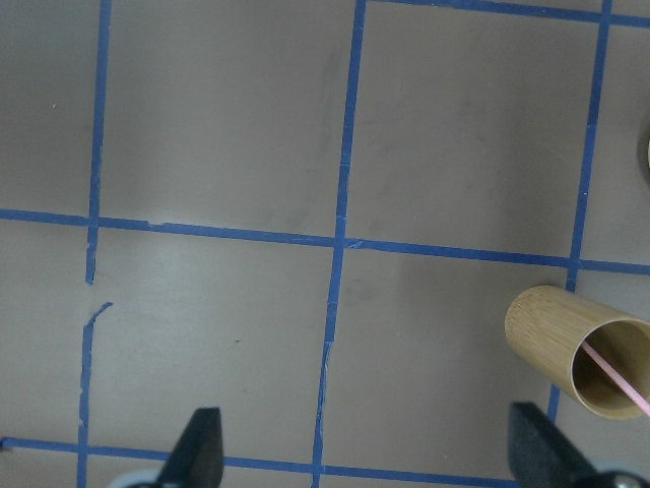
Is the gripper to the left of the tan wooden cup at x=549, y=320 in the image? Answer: yes
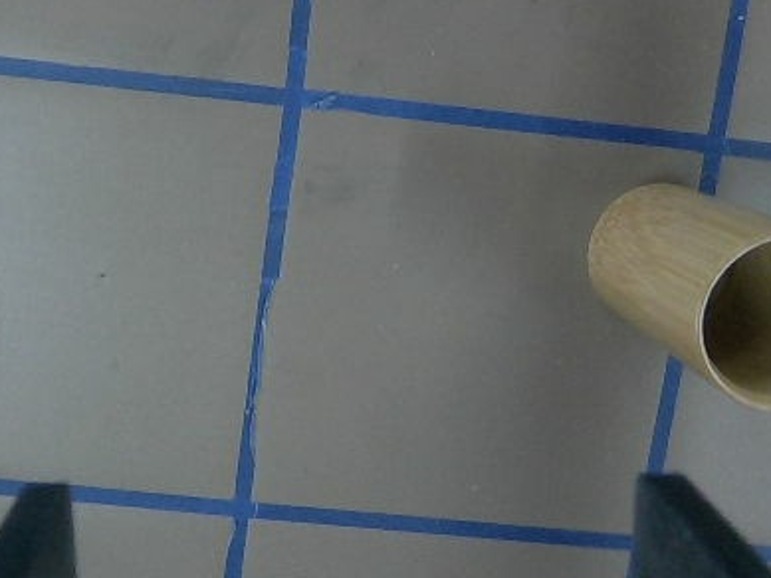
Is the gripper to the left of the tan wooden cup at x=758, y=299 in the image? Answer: yes
